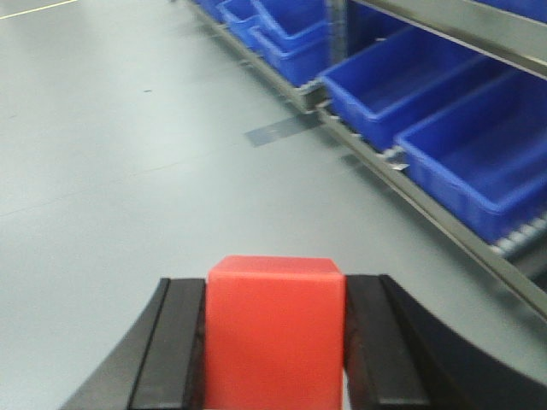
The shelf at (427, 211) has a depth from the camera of 119 cm.
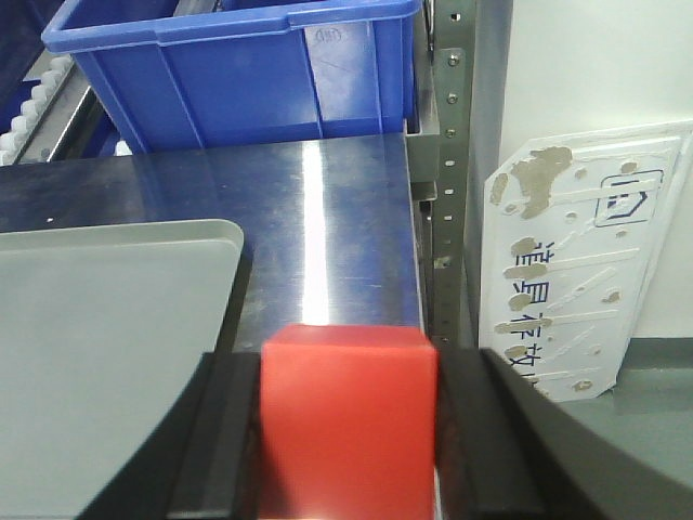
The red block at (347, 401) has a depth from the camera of 10 cm.
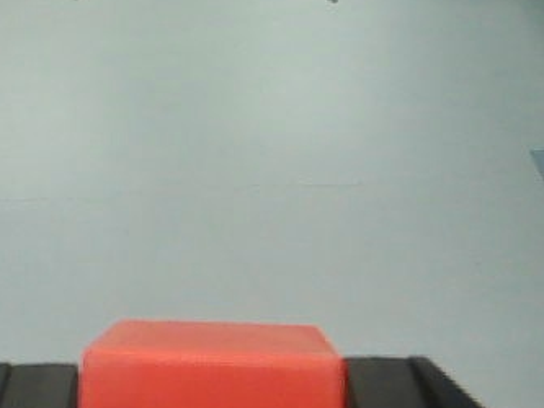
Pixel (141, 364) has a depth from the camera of 11 cm.
